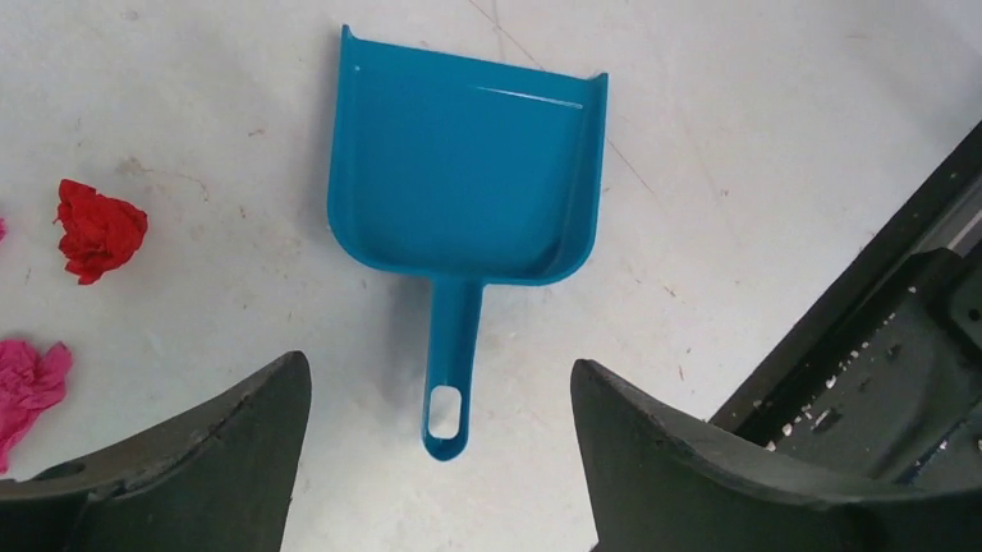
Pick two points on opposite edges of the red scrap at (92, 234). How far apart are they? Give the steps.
Actual span ≈ 3.4 cm
Edges: (78, 276), (106, 197)
Span in the image = √((106 − 78)² + (276 − 197)²) = 84 px
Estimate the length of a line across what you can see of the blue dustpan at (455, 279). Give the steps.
Actual span ≈ 18.5 cm
Edges: (439, 459), (475, 61)
Span in the image = √((475 − 439)² + (459 − 61)²) = 400 px
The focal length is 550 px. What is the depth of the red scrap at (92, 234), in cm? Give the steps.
Depth = focal length × actual span ÷ span in the image = 550 × 3.4 ÷ 84 = 22.3 cm
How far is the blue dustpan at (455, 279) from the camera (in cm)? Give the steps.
Depth = focal length × actual span ÷ span in the image = 550 × 18.5 ÷ 400 = 25.4 cm
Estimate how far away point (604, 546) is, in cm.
12.0
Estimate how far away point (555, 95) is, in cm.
26.5
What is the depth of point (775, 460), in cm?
8.1
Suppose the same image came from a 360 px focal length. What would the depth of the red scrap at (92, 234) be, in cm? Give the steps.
Depth = focal length × actual span ÷ span in the image = 360 × 3.4 ÷ 84 = 14.6 cm
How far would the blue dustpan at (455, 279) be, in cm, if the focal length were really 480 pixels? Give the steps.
Depth = focal length × actual span ÷ span in the image = 480 × 18.5 ÷ 400 = 22.2 cm
